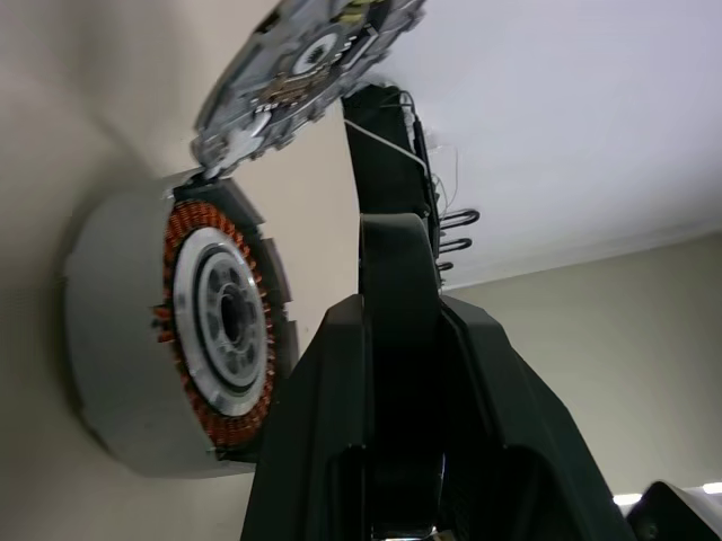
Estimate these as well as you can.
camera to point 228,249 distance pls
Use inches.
It's 5.8 inches away.

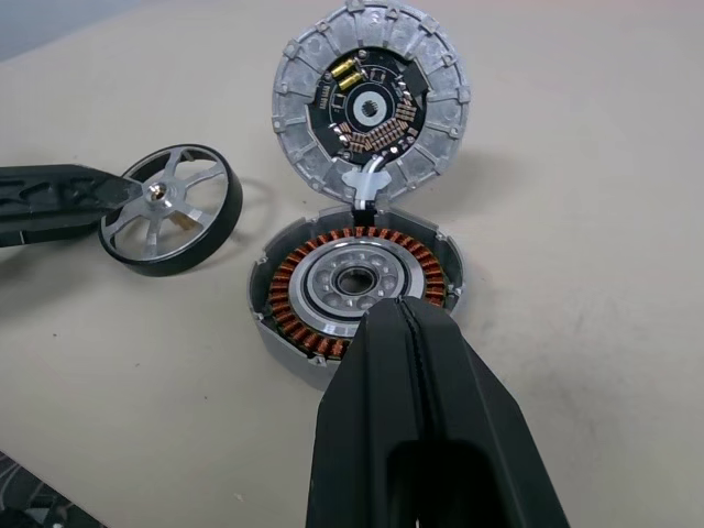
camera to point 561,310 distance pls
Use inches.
It's 7.8 inches away.

